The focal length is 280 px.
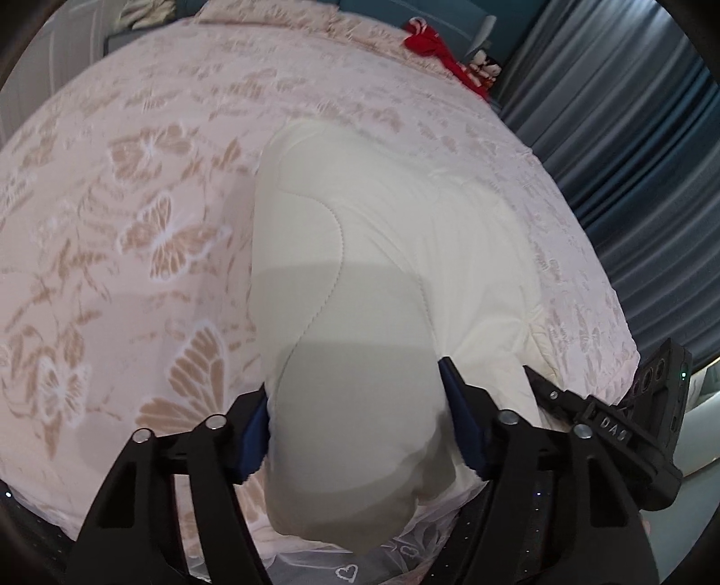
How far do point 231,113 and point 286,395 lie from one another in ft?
1.408

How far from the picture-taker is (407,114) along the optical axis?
548mm

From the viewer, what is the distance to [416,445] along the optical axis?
3.44 inches

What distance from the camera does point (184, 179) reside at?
0.244 meters

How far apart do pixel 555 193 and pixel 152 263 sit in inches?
43.97

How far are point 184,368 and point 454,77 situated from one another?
5.425 feet

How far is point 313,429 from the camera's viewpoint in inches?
3.34

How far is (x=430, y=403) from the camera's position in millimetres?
96

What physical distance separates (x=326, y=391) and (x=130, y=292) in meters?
0.198

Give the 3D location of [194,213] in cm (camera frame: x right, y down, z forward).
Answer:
(-16.3, -7.9, 23.0)

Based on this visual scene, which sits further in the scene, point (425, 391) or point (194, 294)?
point (194, 294)

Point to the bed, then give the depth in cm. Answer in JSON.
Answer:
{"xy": [135, 224], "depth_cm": 19.8}

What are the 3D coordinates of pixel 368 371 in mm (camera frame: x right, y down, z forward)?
(3, 27, 94)

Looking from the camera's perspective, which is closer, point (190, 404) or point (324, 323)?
point (324, 323)

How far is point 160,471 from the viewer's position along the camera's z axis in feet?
0.171

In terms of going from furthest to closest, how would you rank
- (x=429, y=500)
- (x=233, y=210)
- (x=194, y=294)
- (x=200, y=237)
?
(x=233, y=210)
(x=200, y=237)
(x=194, y=294)
(x=429, y=500)

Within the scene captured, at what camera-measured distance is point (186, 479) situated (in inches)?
5.10

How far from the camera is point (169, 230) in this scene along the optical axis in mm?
211
